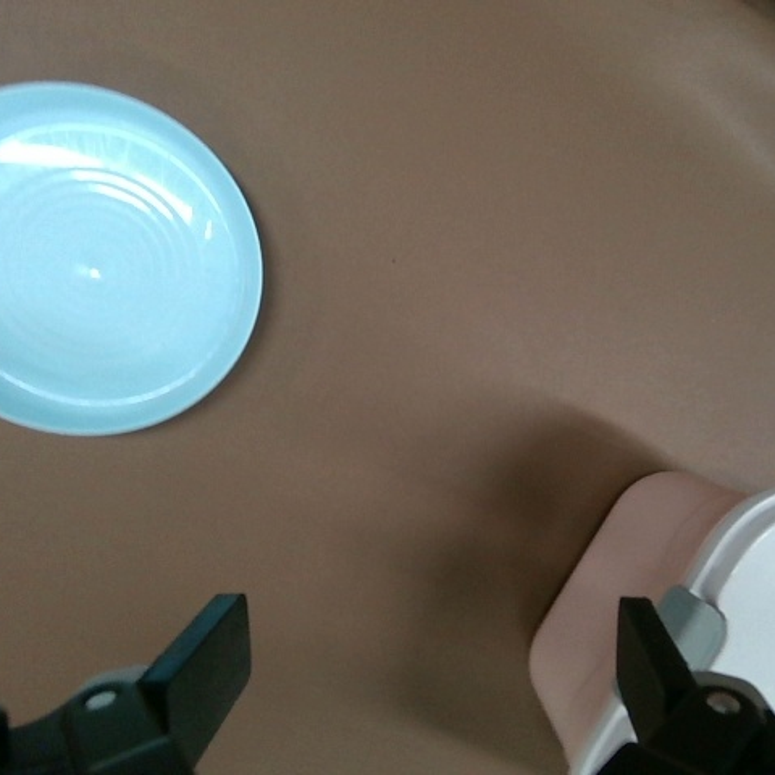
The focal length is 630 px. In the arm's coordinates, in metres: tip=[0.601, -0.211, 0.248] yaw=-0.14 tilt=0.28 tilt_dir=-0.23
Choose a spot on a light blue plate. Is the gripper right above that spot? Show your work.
Light blue plate: at (105, 257)
Where the gripper would land: (348, 449)
Offset right in the picture ~ -0.131 m
Offset up in the picture ~ 0.121 m
Picture right, in the arm's axes = (cos(yaw), sin(yaw)) = (cos(-0.14), sin(-0.14)) = (0.990, -0.140)
Picture up, in the arm's axes = (-sin(yaw), cos(yaw)) = (0.140, 0.990)
Move = offset right * picture right + offset up * picture up = -0.131 * (0.990, -0.140) + 0.121 * (0.140, 0.990) = (-0.113, 0.138) m
New position = tip + move = (0.601, -0.211) + (-0.113, 0.138) = (0.488, -0.073) m
Distance to move = sqrt((-0.113)**2 + 0.138**2) = 0.178 m
Lined up (within 0.02 m)? 0.178 >= 0.02, so no
